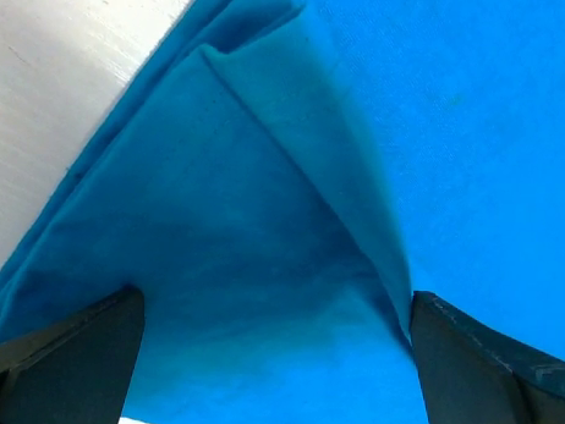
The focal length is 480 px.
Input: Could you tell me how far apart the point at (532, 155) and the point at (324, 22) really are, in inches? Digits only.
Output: 3.6
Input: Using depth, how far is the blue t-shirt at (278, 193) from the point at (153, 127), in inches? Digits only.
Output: 1.5
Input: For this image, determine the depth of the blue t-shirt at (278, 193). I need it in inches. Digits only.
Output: 5.4
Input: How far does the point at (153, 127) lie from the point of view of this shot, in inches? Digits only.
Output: 4.7
